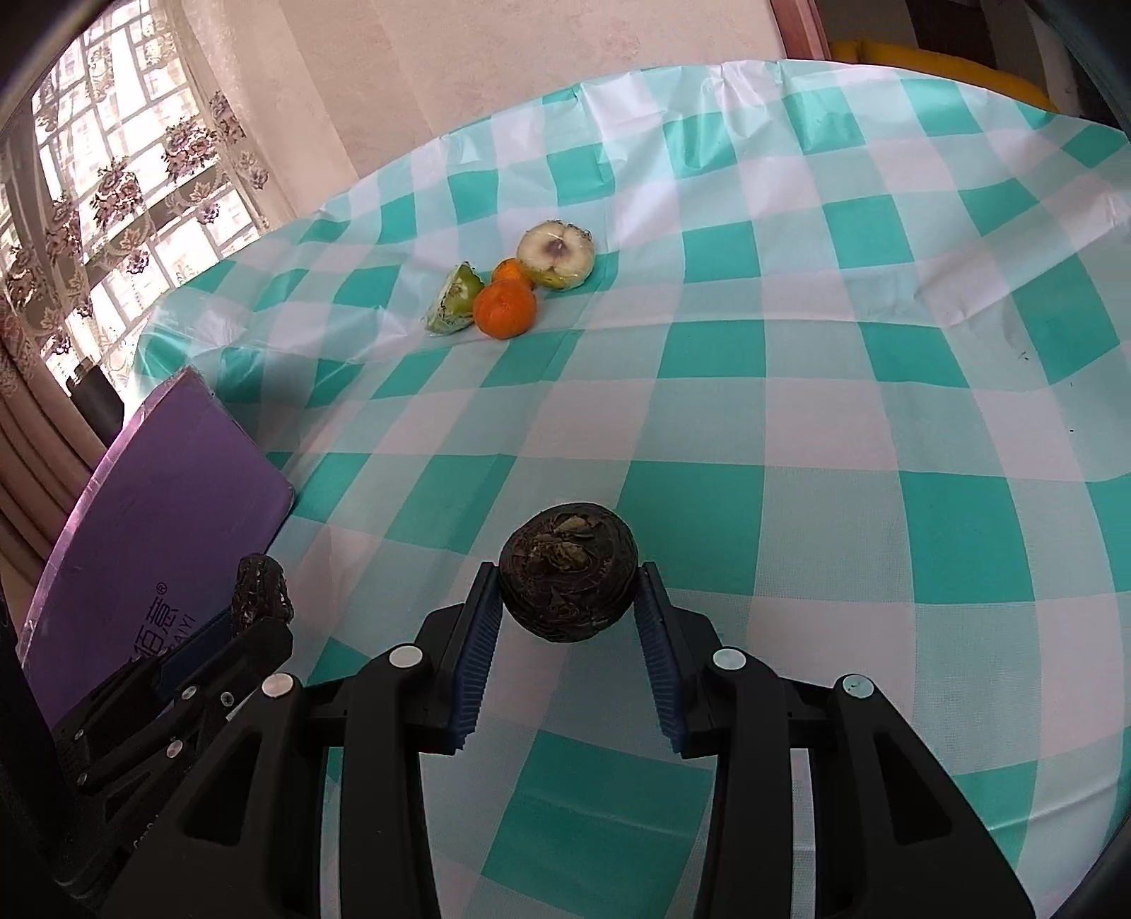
<question>Which is smaller in real life, the small dark wrinkled fruit seen at (567, 566) or the cut half fruit seen at (555, 253)?</question>
<answer>small dark wrinkled fruit</answer>
<question>To head to the cut half fruit seen at (555, 253), should the small dark wrinkled fruit seen at (567, 566) move down or up in the image?</question>
<answer>up</answer>
<question>the move from the small dark wrinkled fruit seen at (567, 566) to the orange seen at (504, 307) in camera left/right, up/down, forward/back? Measure in mm. Roughly is fine.</question>
<answer>left 43, then up 135, then forward 167</answer>
<question>Answer farther or closer: relative to the camera, which way must the small dark wrinkled fruit seen at (567, 566) move to reach the cut half fruit seen at (555, 253)?</question>
<answer>farther</answer>
